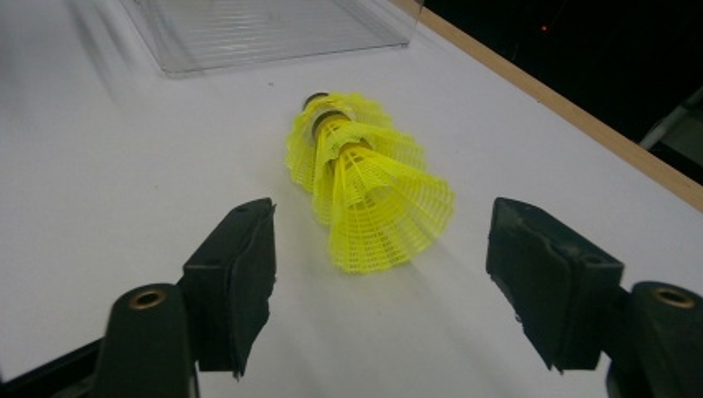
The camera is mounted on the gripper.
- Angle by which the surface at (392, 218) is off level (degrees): 45
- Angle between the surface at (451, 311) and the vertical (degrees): 90
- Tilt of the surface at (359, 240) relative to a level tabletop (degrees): 21
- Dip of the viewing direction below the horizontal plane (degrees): 47
